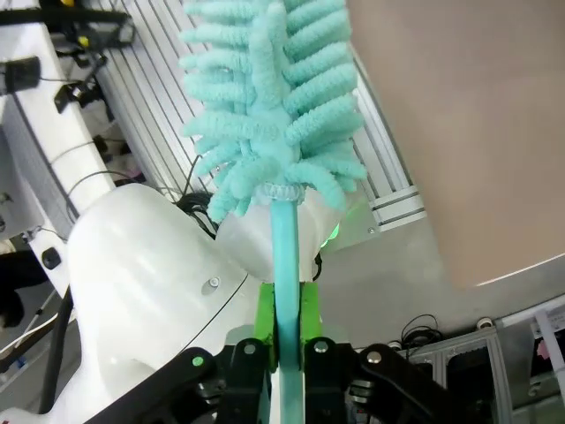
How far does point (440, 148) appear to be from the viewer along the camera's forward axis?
31.7cm

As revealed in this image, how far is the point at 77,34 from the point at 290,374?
2.614 ft

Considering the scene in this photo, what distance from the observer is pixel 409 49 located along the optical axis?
11.24 inches

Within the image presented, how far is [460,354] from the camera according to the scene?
1221 mm

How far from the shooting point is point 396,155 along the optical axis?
0.465 metres

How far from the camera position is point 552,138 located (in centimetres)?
25.9

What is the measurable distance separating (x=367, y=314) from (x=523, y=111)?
1327 millimetres

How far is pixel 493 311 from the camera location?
3.996ft

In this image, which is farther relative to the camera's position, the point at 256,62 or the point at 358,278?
the point at 358,278

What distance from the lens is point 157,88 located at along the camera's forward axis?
1.839 feet

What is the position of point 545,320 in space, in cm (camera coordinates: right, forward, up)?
(120.9, 106.1, -47.3)

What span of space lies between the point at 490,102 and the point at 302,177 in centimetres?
29.5

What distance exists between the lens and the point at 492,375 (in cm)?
105.5

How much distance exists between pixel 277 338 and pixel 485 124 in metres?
0.315

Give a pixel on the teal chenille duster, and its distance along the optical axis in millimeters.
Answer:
[274,88], 99 millimeters

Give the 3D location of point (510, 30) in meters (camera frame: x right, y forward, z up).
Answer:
(0.240, 0.233, 0.198)

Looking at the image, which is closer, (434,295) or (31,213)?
(31,213)

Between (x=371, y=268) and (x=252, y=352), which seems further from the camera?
(x=371, y=268)
